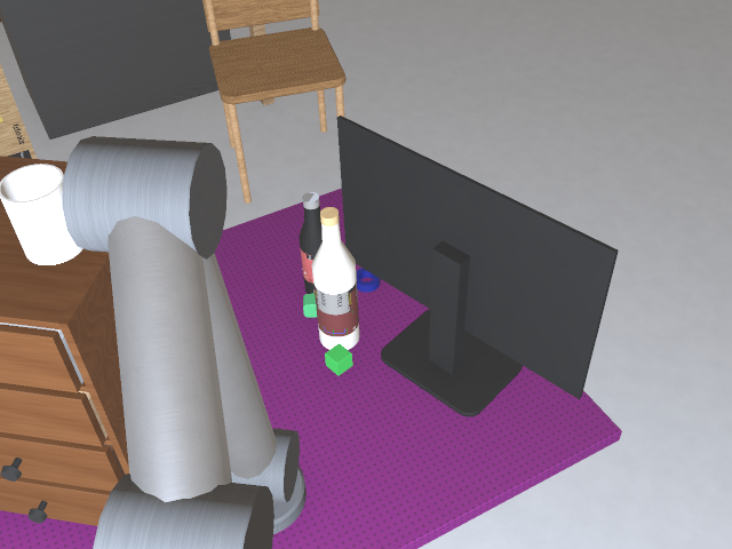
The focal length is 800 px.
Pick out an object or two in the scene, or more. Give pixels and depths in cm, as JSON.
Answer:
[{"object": "monitor", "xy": [470, 273], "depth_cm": 126.8}, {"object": "cube", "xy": [339, 359], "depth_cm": 141.8}, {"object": "mug", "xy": [39, 214], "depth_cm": 92.0}, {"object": "bottle", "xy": [335, 286], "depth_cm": 136.1}]

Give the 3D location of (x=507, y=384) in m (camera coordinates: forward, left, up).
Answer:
(1.406, -0.249, -0.195)

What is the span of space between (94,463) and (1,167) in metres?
0.435

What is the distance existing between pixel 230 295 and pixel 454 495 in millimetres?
614

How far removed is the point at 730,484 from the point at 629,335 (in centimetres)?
54.4

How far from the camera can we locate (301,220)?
5.761 ft

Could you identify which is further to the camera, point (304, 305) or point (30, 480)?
point (304, 305)

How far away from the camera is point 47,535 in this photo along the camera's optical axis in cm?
122.8

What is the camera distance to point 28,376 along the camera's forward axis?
0.968m

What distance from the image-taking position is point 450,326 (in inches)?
52.75

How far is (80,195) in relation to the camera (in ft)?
2.246

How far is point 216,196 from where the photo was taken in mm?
743

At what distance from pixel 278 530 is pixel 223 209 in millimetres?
633

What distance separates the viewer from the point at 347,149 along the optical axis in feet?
4.319

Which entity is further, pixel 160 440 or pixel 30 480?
pixel 30 480

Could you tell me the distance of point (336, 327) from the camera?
1433mm

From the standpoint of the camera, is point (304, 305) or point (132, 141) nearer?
point (132, 141)

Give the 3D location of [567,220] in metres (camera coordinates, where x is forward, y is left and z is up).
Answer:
(2.884, -0.731, 0.197)
